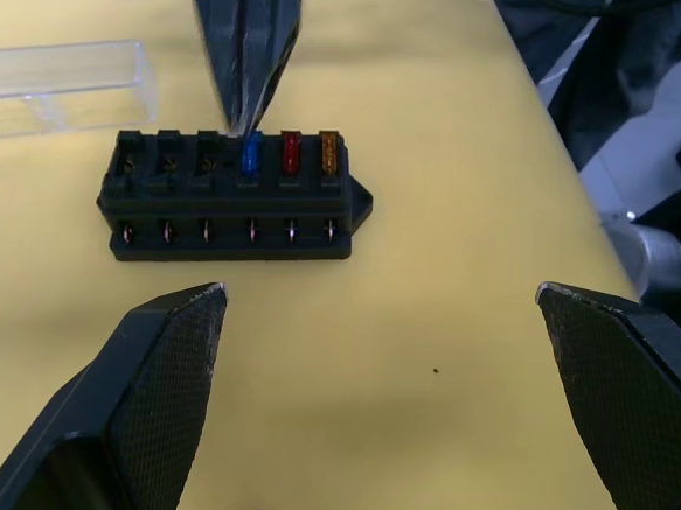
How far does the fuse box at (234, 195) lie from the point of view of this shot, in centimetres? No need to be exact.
Somewhere near 16 centimetres.
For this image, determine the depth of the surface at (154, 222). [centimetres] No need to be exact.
Somewhere near 17 centimetres.
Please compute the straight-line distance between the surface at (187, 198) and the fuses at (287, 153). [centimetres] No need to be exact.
Best guess: 4 centimetres.
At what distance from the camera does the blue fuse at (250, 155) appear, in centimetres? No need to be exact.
The camera is 17 centimetres from the blue fuse at (250, 155).
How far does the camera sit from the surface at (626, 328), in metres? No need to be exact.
Approximately 0.07 metres.
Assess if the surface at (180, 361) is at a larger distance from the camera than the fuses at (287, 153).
Nope
